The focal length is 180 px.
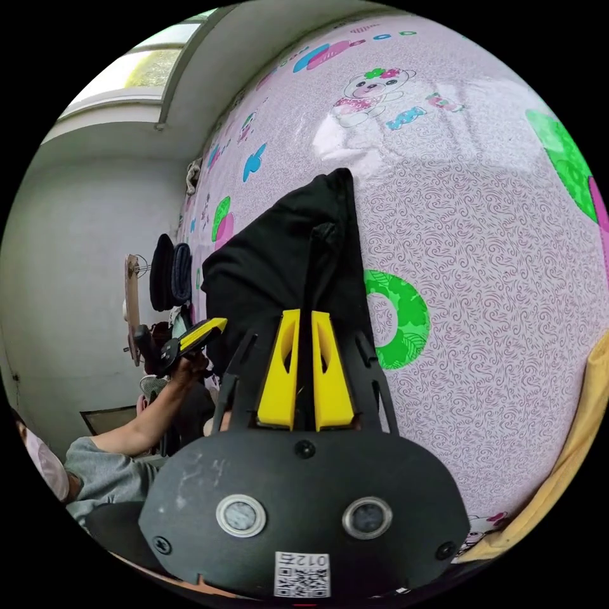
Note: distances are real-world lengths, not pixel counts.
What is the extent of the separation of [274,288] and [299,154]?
346 millimetres

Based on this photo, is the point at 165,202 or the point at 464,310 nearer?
the point at 464,310

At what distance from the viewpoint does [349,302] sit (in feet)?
0.89

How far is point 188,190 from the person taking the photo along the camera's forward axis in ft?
4.82

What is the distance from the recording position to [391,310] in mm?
240

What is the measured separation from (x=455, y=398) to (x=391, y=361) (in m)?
0.11

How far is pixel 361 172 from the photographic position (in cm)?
24.3

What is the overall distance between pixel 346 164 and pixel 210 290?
0.72 m

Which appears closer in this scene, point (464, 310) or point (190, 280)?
point (464, 310)

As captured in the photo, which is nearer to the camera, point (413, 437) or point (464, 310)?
point (464, 310)

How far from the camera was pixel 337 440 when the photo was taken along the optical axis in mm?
47

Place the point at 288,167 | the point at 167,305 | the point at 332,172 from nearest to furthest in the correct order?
the point at 332,172 < the point at 288,167 < the point at 167,305

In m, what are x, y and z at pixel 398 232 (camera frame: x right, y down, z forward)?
(0.131, -0.111, 0.220)

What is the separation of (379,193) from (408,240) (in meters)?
0.09

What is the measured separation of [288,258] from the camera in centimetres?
37.2

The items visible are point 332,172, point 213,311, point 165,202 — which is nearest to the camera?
point 332,172

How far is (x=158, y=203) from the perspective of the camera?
5.959 feet

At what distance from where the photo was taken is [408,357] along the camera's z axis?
0.22 metres

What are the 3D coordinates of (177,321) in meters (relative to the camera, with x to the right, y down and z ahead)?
(-1.023, 0.087, 1.229)

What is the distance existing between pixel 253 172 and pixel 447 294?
672mm

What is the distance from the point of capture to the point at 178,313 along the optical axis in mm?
1291

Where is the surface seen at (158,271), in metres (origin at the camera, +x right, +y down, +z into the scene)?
(-1.121, -0.299, 1.079)
